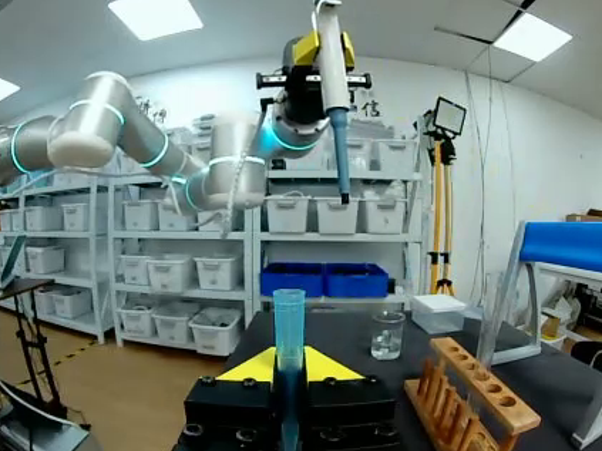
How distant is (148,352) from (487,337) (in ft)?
7.614

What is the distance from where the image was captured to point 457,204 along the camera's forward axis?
2.450 m

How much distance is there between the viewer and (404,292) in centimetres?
205.3

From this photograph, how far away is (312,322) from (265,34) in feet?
7.903

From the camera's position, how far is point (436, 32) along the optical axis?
194.8 centimetres

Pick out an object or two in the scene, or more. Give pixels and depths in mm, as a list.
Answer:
- blue test tube [289, 352]: 104 mm

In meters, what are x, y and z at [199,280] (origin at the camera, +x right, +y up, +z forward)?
(-0.723, -0.392, 2.041)

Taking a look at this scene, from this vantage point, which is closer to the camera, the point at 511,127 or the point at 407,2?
the point at 407,2

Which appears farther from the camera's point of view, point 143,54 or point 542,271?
point 143,54

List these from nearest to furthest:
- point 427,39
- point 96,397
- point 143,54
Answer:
1. point 96,397
2. point 427,39
3. point 143,54

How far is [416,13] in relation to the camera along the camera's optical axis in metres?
1.760

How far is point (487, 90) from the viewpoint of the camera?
2470 millimetres

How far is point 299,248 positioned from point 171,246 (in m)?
1.125

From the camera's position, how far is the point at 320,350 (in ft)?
1.885

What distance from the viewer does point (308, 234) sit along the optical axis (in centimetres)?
195.5

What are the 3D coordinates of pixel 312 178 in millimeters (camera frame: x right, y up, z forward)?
(81, 334, 2114)

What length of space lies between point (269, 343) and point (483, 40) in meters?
2.816

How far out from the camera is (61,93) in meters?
2.518
